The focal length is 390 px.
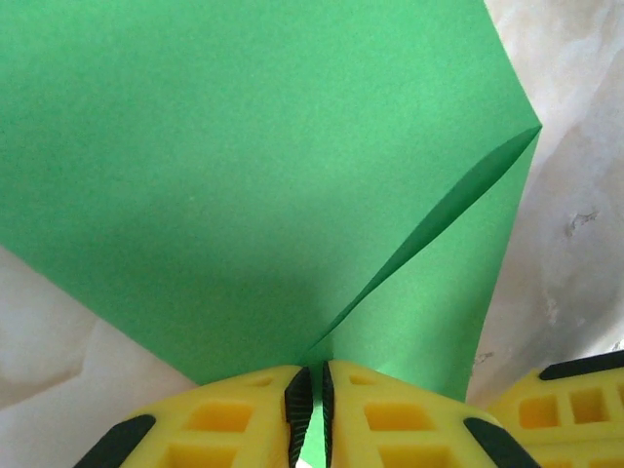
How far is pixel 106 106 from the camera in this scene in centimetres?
6.0

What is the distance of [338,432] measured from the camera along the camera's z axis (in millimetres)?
64

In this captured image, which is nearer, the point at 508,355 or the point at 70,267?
the point at 70,267

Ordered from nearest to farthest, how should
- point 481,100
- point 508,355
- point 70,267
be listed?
point 70,267 → point 481,100 → point 508,355

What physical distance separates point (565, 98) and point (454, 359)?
7.7cm

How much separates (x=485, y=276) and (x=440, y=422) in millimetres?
53

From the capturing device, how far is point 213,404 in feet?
0.23

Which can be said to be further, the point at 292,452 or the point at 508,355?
the point at 508,355

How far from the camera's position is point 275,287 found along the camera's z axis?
0.08 metres

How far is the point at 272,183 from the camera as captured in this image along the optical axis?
74 mm

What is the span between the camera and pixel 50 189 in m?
0.06

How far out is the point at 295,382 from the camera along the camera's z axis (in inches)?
3.08

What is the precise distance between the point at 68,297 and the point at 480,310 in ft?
0.33

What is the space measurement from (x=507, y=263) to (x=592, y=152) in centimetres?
4.2

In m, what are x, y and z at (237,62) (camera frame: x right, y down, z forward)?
(-0.012, -0.030, 0.066)

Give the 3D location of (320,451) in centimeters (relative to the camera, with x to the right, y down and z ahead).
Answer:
(0.4, 5.5, 9.9)

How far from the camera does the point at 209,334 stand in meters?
0.08
